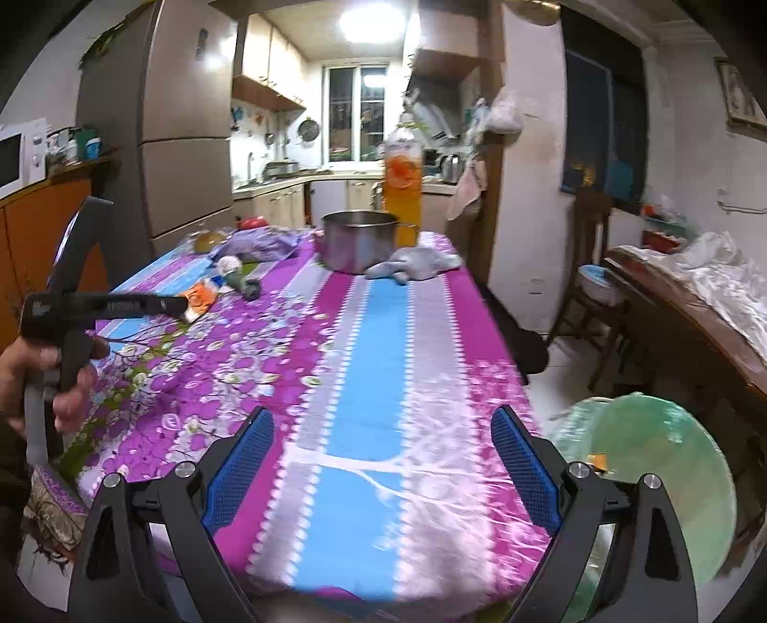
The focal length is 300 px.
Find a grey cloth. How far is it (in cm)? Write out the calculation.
Position in the image: (417, 263)
Edges: (409, 247), (416, 280)
Apparent size = √((416 - 409)² + (280 - 247)²) = 34 px
Real size ≈ 5.6 cm
Distance = focal length · real size / apparent size = 300 · 5.6 / 34 = 49.4 cm
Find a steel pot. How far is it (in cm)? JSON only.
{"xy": [357, 239], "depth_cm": 46.3}
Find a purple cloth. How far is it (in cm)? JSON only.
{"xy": [259, 244], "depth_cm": 52.8}
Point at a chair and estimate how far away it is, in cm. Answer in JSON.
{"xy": [592, 215], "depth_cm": 124.1}
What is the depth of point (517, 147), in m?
1.148
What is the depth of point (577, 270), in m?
1.240
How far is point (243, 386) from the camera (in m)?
0.260
